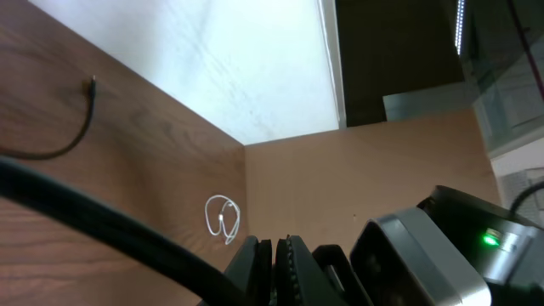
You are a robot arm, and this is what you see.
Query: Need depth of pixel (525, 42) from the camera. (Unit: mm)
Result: 2460mm
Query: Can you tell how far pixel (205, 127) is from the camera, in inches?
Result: 30.3in
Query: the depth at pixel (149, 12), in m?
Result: 0.388m
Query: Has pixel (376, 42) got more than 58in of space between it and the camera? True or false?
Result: false
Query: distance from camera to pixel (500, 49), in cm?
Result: 266.9cm
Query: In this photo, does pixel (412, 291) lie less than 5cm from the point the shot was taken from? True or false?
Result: false
